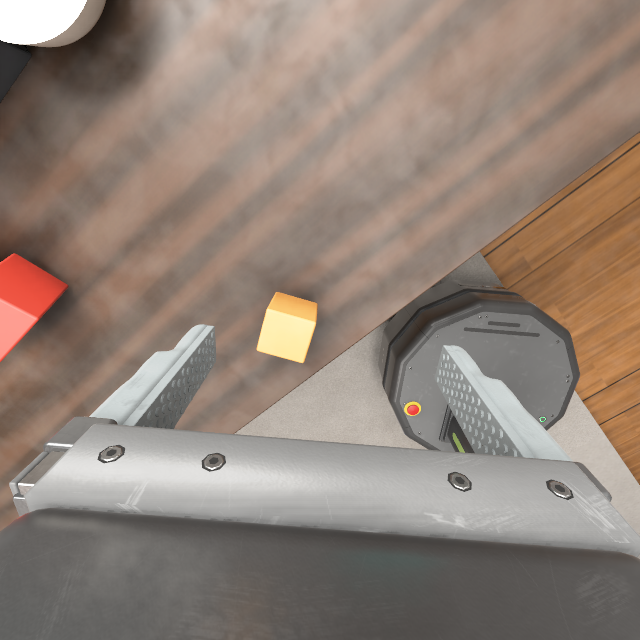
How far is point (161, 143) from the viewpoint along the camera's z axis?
0.255 metres

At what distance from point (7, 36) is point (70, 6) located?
0.050m

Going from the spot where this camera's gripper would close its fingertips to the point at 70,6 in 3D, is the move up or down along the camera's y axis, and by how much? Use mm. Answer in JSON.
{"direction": "up", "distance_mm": 227}

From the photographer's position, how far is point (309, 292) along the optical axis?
29.5 centimetres

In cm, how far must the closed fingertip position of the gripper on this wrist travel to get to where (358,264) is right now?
14.2

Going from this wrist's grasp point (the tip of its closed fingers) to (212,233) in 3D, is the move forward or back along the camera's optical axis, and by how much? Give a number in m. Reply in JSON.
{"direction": "forward", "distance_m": 0.116}

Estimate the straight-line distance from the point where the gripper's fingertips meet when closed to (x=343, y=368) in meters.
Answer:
1.024

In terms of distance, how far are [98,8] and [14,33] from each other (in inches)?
2.24

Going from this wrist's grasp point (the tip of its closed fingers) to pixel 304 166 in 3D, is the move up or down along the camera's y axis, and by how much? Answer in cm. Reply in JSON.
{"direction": "up", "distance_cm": 13.8}

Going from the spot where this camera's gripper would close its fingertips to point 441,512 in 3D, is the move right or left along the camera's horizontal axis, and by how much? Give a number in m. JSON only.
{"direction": "right", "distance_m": 0.019}

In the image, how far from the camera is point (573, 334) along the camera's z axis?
1.120 metres

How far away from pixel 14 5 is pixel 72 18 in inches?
2.68

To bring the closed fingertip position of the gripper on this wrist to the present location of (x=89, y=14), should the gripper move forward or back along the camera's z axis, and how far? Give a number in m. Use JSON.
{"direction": "forward", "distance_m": 0.038}

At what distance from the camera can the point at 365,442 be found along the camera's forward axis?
1286mm

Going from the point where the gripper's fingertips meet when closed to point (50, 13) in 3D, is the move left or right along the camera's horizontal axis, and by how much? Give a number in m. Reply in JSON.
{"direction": "left", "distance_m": 0.186}

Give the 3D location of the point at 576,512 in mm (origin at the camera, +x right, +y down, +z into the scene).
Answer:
(49, 37, 63)

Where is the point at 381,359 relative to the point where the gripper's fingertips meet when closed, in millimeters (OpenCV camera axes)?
(200, 114, 920)

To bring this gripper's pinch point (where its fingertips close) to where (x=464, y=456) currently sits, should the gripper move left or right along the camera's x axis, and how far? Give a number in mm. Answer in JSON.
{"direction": "right", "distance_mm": 29}

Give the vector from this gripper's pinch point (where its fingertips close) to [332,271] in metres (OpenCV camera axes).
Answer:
(0.007, -0.059, 0.125)

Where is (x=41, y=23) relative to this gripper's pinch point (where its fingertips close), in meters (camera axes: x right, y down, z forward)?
(-0.191, -0.216, 0.057)
